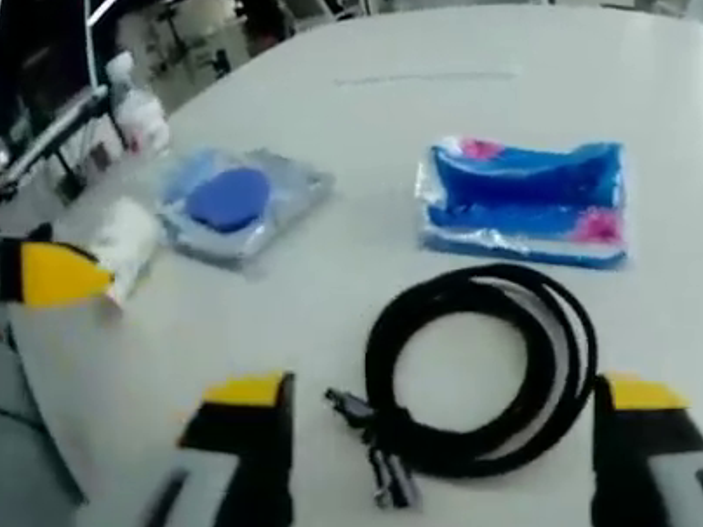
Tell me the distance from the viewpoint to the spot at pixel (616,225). 0.177 metres.
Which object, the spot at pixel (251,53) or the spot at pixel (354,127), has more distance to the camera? The spot at pixel (251,53).
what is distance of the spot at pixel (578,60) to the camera 0.373 metres.
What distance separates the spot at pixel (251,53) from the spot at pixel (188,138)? 3.895 metres.
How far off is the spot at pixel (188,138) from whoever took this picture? 0.544 metres.
